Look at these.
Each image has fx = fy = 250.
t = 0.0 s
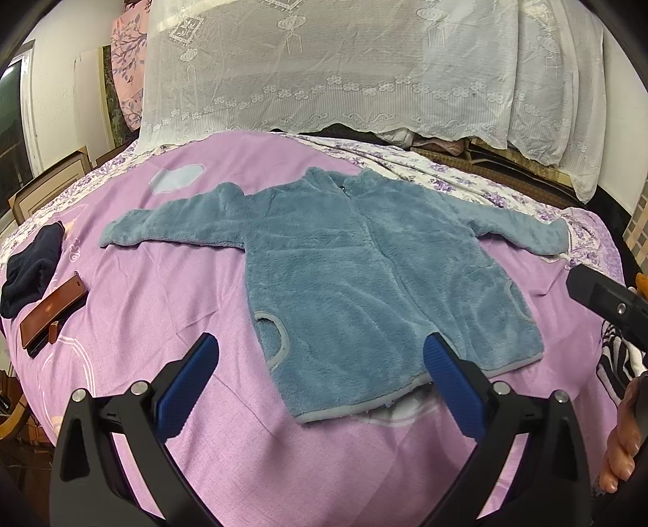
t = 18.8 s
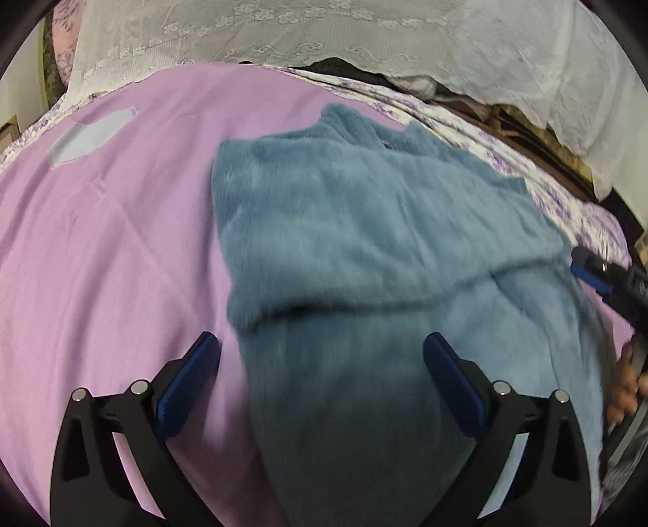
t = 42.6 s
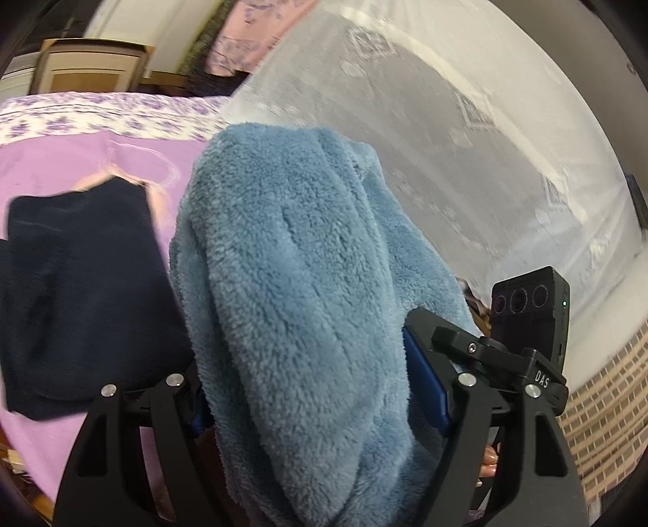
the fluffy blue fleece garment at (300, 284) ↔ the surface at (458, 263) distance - 956 millimetres
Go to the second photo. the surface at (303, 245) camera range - 117 millimetres
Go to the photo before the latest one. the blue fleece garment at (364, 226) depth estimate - 134 millimetres
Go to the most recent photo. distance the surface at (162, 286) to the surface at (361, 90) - 865 millimetres
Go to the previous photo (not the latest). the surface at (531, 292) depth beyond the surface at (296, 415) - 59 millimetres
